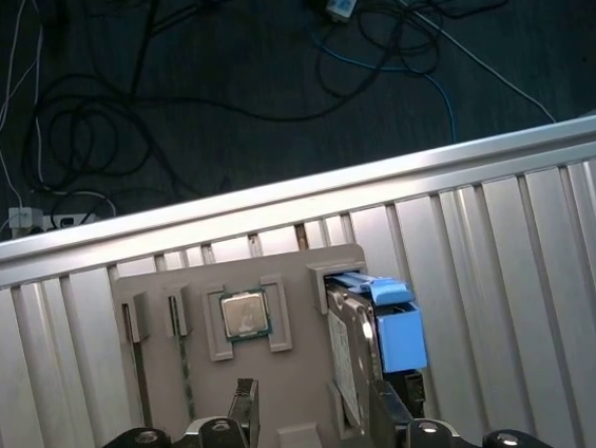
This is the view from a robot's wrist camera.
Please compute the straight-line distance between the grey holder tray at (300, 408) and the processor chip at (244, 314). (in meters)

0.092 meters

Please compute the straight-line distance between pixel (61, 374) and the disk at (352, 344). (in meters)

0.249 meters

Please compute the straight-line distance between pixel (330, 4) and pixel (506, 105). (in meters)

0.588 meters

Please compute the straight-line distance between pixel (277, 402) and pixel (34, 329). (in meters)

0.208 meters

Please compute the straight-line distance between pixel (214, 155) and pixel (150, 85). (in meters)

0.269 meters

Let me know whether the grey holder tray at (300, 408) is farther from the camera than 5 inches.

Yes

